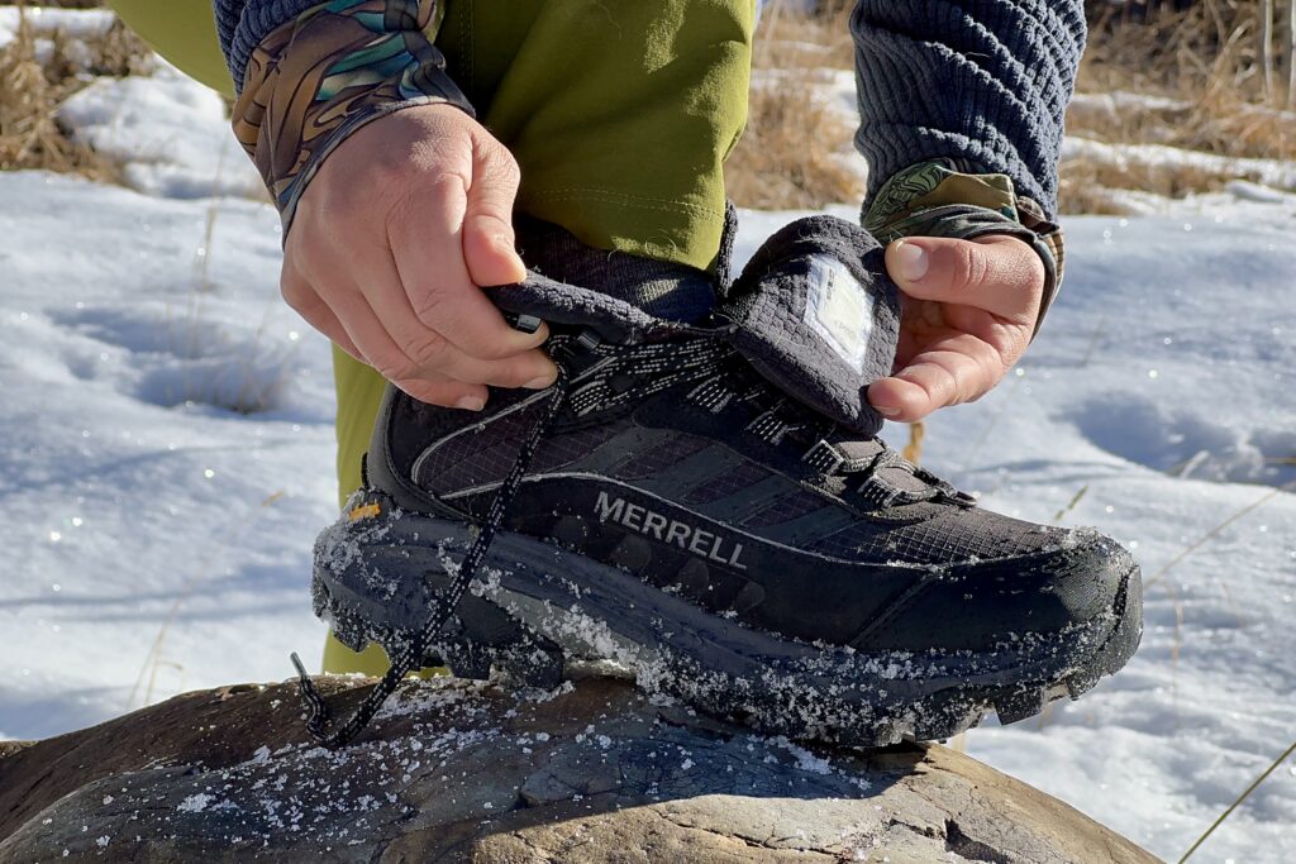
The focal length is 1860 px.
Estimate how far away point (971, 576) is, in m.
0.64
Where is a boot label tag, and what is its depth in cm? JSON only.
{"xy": [839, 310], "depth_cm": 67.5}
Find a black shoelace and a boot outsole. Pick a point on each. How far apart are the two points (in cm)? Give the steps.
Black shoelace: pixel (443, 600), depth ~ 66.8 cm
Boot outsole: pixel (684, 636), depth ~ 65.9 cm
Gap across the image ~ 8.7 cm
Depth gap = 66.8 - 65.9 = 0.9 cm
Distance = sqrt(gap across the image**2 + depth gap**2) = sqrt(8.7**2 + 0.9**2) = 8.7 cm
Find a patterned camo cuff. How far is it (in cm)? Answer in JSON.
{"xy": [966, 214], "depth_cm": 73.3}
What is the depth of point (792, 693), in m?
0.65
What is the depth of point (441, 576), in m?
0.68
